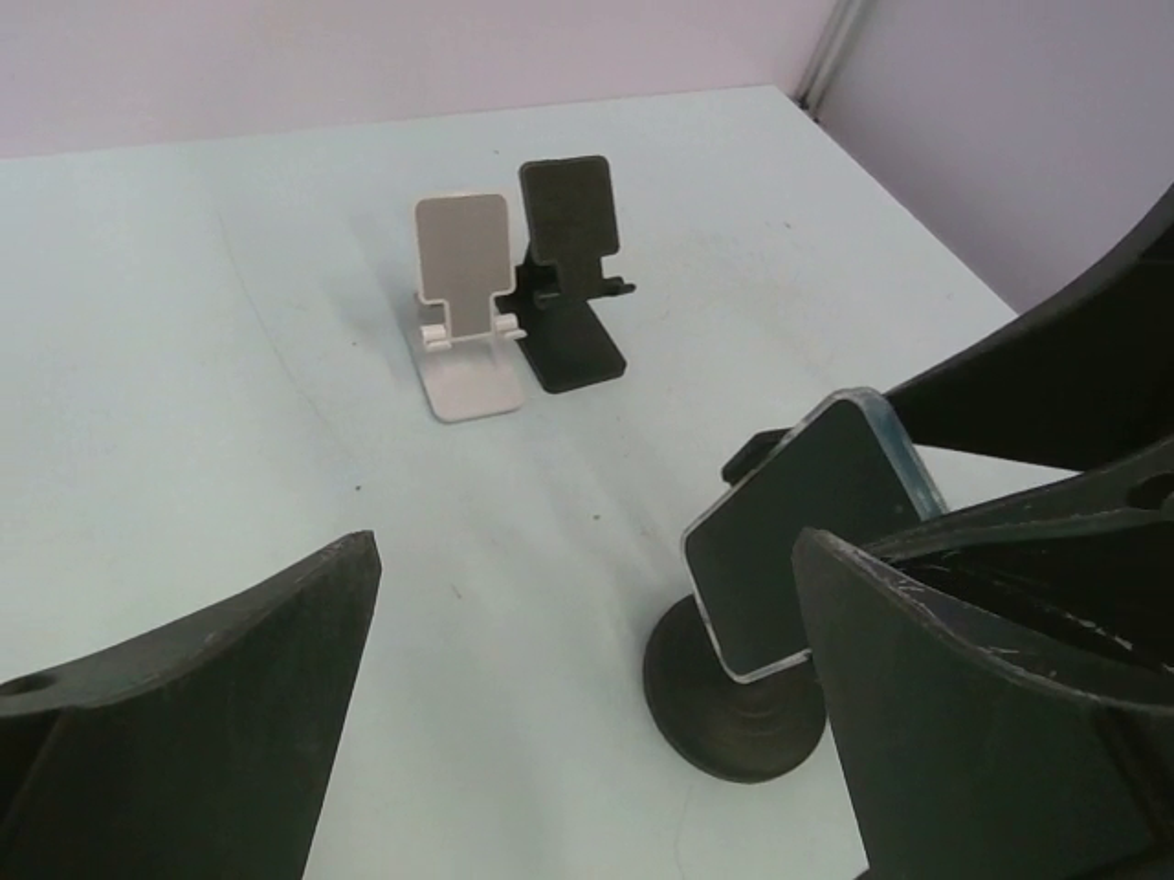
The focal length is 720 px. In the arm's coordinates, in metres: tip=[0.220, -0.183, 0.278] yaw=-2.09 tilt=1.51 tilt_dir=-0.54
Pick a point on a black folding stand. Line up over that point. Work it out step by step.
Black folding stand: at (569, 347)
Spot straight below the gripper: (478, 786)
Offset right in the image ≈ 0.042 m
Offset up in the image ≈ 0.306 m
Image right, in the arm's axes = (cos(yaw), sin(yaw)) = (cos(-2.09), sin(-2.09)) = (-0.496, -0.868)
Image up, in the arm's axes = (-sin(yaw), cos(yaw)) = (0.868, -0.496)
Move = offset right * image right + offset up * image up = 0.042 * (-0.496, -0.868) + 0.306 * (0.868, -0.496) = (0.245, -0.188) m
Goal = tip + move = (0.220, -0.183) + (0.245, -0.188) = (0.465, -0.371) m
Distance to move = sqrt(0.245^2 + (-0.188)^2) = 0.309 m
Lined up before the move (within 0.02 m)? 0.309 >= 0.02, so no
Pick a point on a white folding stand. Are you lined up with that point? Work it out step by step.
White folding stand: at (463, 230)
Spot straight below the gripper: (478, 786)
Offset right in the image ≈ -0.044 m
Offset up in the image ≈ 0.301 m
Image right, in the arm's axes = (cos(yaw), sin(yaw)) = (cos(-2.09), sin(-2.09)) = (-0.496, -0.868)
Image up, in the arm's axes = (-sin(yaw), cos(yaw)) = (0.868, -0.496)
Move = offset right * image right + offset up * image up = -0.044 * (-0.496, -0.868) + 0.301 * (0.868, -0.496) = (0.283, -0.111) m
Goal = tip + move = (0.220, -0.183) + (0.283, -0.111) = (0.503, -0.294) m
Distance to move = sqrt(0.283^2 + (-0.111)^2) = 0.304 m
Lined up (within 0.02 m)? 0.304 >= 0.02, so no
